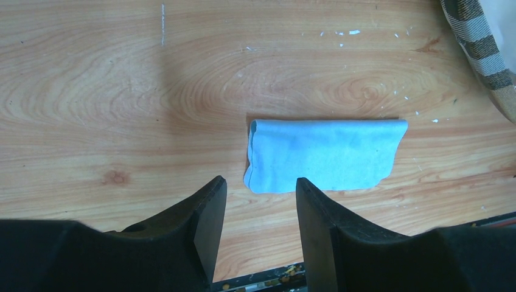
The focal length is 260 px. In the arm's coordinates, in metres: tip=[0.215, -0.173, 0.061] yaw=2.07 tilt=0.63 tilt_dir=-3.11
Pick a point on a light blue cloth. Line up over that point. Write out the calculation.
Light blue cloth: pixel (336, 152)
Where the gripper would land: (240, 151)
Gap right in the image ≈ 0.082 m
Gap up in the image ≈ -0.008 m
Image right, in the arm's axes = (cos(yaw), sin(yaw)) = (cos(2.07), sin(2.07)) = (-0.479, 0.878)
Image up, in the arm's axes = (-sin(yaw), cos(yaw)) = (-0.878, -0.479)
Move = gap right × image right + gap up × image up = 0.082 × (-0.479, 0.878) + (-0.008) × (-0.878, -0.479) = (-0.032, 0.076) m
Goal = tip + move = (0.215, -0.173) + (-0.032, 0.076) = (0.183, -0.097) m
Length of the move = √((-0.032)² + 0.076²) = 0.082 m
Lined up to begin with (within 0.02 m)? 0.082 ≥ 0.02, so no
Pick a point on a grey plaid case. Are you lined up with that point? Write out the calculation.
Grey plaid case: pixel (502, 92)
Where the gripper would land: (240, 151)
Gap right in the image ≈ 0.191 m
Gap up in the image ≈ 0.045 m
Image right, in the arm's axes = (cos(yaw), sin(yaw)) = (cos(2.07), sin(2.07)) = (-0.479, 0.878)
Image up, in the arm's axes = (-sin(yaw), cos(yaw)) = (-0.878, -0.479)
Move = gap right × image right + gap up × image up = 0.191 × (-0.479, 0.878) + 0.045 × (-0.878, -0.479) = (-0.131, 0.146) m
Goal = tip + move = (0.215, -0.173) + (-0.131, 0.146) = (0.084, -0.027) m
Length of the move = √((-0.131)² + 0.146²) = 0.196 m
Lined up (within 0.02 m)? 0.196 ≥ 0.02, so no
